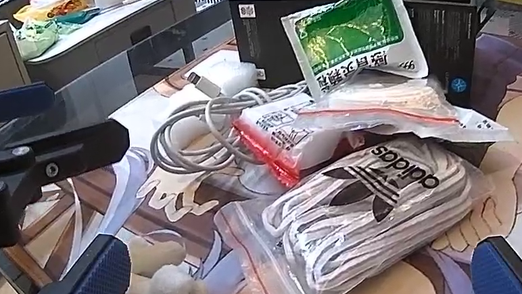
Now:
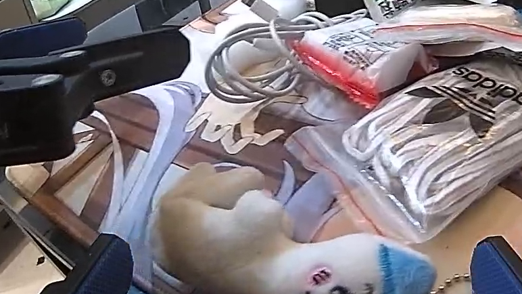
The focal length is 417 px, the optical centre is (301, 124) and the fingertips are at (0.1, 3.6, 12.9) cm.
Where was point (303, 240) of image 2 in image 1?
out of view
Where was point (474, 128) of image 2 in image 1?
[375, 211]
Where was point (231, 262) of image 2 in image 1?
out of view
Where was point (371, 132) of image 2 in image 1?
[285, 211]
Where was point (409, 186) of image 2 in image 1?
[308, 264]
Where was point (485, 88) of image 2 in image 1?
[397, 169]
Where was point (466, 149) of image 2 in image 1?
[366, 230]
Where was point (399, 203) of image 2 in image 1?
[296, 279]
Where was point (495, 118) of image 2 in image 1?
[397, 201]
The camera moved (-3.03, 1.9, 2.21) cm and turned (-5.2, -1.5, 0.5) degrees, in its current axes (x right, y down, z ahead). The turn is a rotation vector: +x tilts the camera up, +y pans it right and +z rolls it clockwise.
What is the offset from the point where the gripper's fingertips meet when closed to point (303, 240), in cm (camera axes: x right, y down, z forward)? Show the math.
Match in image 1: out of view, so can't triangulate
Depth by eye ≈ 14.9 cm
Right of the camera = (x − centre x) × depth ÷ focal length = (303 − 301) × 14.9 ÷ 417 = 0.1 cm
Down from the camera = (y − centre y) × depth ÷ focal length = (240 − 124) × 14.9 ÷ 417 = 4.1 cm
From the fingertips = (right, down, depth) − fingertips = (0.1, 4.1, 14.9) − (0.1, 3.6, 12.9) = (0.0, 0.5, 2.0) cm
Would closing now pinch that exact spot? no
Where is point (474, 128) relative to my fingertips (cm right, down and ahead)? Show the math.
Match in image 1: (375, 211)
Lens distortion: too large to triangulate
Depth by eye ≈ 14.9 cm
Right of the camera ≈ 6.6 cm
Down from the camera ≈ 0.1 cm
From the fingertips = (right, down, depth) − fingertips = (6.6, 0.1, 14.9) − (0.1, 3.6, 12.9) = (6.5, -3.5, 2.0) cm
Would closing now pinch that exact spot? no
